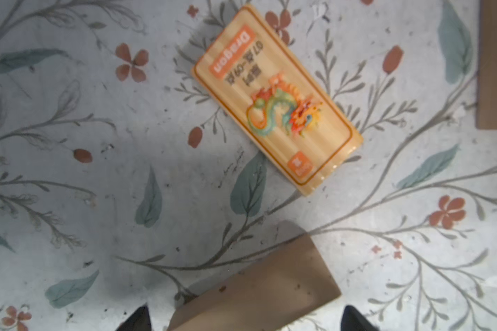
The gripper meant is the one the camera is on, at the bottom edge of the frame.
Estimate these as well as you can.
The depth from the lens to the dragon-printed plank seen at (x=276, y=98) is 0.083 m.
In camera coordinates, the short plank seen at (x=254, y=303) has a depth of 0.101 m.
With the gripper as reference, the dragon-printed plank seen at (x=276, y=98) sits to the right.
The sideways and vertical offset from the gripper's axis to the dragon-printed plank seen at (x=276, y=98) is 0.012 m to the right and 0.076 m up.
